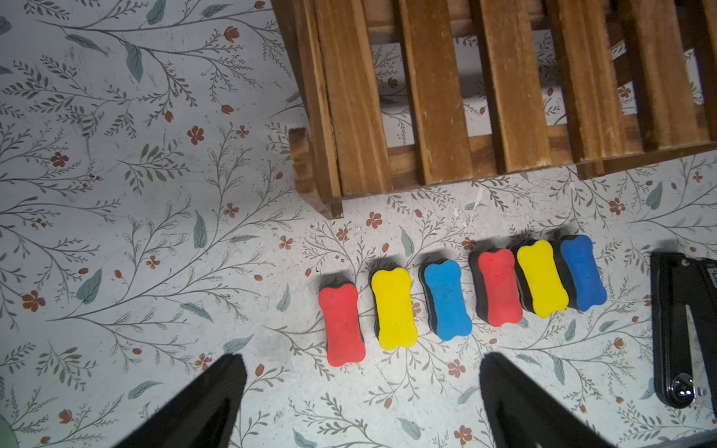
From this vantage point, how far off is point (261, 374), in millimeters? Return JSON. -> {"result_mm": 246}
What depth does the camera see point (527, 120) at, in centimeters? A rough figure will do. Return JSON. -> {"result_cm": 12}
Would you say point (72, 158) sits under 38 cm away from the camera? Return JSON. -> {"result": true}
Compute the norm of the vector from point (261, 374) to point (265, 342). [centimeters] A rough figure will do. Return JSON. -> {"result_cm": 3}
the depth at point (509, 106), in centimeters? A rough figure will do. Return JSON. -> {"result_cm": 12}
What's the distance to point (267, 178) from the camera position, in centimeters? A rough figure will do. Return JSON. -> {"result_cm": 25}
